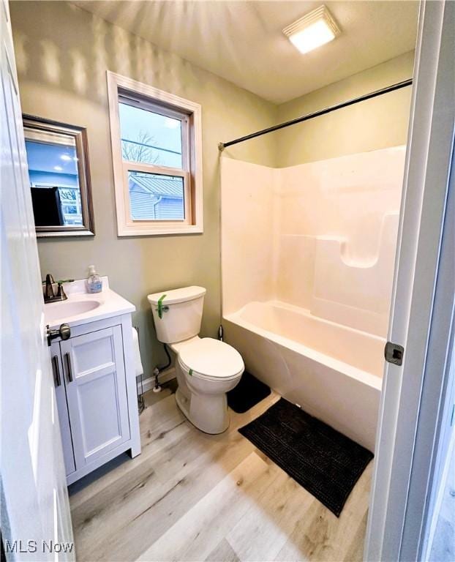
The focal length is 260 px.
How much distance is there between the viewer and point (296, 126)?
247cm

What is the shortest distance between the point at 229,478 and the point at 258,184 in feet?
7.50

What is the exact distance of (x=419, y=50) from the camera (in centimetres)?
57

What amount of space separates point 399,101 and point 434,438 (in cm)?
222

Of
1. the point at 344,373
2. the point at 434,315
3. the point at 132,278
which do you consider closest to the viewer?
the point at 434,315

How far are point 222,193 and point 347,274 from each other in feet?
4.13

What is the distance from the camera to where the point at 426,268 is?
0.59m

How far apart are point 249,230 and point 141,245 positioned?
1.07 meters

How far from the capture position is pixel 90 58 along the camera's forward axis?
1.48 m

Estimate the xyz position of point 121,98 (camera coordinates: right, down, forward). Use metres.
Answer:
(-0.71, -1.22, 1.70)

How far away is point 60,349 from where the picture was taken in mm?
1115

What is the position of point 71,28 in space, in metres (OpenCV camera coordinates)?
(-0.86, -1.39, 1.41)

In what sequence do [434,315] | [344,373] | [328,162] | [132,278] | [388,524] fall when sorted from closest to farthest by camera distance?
[434,315] → [388,524] → [344,373] → [132,278] → [328,162]

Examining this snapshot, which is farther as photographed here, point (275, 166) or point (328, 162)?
point (275, 166)

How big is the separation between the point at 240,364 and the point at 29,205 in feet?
4.29

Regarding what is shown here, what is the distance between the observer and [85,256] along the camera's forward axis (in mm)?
1606

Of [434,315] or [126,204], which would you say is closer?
[434,315]

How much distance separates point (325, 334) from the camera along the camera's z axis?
7.35 feet

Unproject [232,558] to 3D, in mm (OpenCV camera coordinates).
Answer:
(22, 1109, 1020)

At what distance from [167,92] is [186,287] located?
142cm

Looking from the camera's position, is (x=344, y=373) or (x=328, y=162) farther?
(x=328, y=162)

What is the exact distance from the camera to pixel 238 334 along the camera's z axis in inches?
88.5

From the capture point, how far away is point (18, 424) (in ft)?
0.96
